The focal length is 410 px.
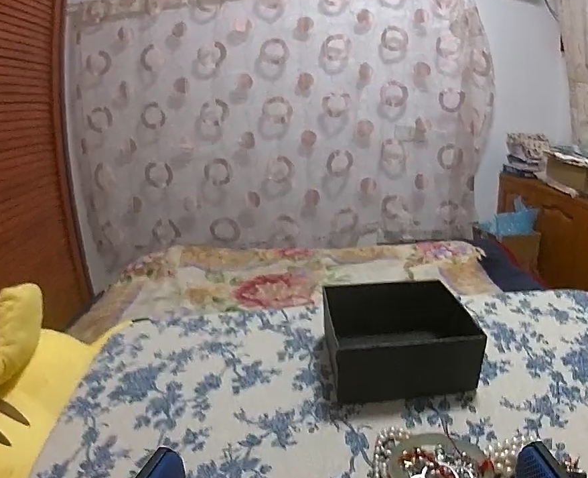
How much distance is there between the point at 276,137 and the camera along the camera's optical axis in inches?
85.18

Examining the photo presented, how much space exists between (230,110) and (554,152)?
1641mm

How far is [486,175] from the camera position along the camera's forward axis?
2.286 meters

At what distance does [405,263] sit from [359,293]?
1.059 meters

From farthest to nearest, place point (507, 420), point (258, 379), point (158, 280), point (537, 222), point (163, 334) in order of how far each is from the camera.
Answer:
point (537, 222), point (158, 280), point (163, 334), point (258, 379), point (507, 420)

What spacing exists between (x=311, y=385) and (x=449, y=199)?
2.130 meters

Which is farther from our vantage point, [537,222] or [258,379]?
[537,222]

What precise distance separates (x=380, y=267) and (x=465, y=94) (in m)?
1.330

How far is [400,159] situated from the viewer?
2.217 m

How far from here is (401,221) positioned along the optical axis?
2.307 meters

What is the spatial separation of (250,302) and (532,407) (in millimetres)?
969

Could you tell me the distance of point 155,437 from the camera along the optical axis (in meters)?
0.298

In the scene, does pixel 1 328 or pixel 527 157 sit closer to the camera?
pixel 1 328

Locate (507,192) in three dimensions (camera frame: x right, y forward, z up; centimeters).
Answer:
(122.4, 218.7, 32.5)

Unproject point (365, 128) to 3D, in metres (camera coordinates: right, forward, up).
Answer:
(0.366, 2.171, 0.611)

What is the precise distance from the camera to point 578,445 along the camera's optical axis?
23.6 cm

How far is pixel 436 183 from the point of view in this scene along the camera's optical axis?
7.351ft

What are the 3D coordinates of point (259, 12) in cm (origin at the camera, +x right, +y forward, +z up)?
(-22.0, 197.9, 123.0)

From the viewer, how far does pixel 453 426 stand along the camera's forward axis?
28.3cm

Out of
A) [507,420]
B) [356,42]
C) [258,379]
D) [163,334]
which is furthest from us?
[356,42]

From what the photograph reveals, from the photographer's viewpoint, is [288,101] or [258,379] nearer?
[258,379]

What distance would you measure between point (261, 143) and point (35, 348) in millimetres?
1750

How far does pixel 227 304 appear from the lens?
1.184 meters
